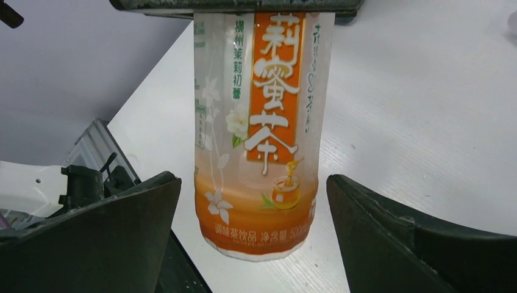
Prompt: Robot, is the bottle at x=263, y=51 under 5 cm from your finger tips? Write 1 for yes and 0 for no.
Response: 0

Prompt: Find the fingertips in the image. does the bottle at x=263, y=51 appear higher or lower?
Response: higher

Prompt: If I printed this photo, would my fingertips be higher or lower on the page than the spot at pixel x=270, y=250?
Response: higher

